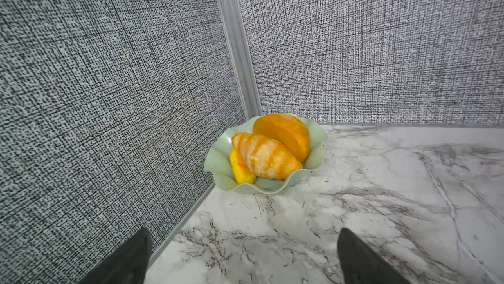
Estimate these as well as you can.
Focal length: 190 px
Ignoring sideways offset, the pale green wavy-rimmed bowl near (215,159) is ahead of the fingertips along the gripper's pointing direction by 21.8 centimeters.
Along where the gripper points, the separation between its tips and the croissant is 18.3 centimeters.
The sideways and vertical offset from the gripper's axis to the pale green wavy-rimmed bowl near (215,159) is 4.1 centimeters to the left and 11.3 centimeters down.
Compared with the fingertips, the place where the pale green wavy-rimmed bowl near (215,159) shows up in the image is higher.
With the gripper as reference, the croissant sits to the right.
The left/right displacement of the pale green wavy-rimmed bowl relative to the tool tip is 4.1 centimeters to the left.
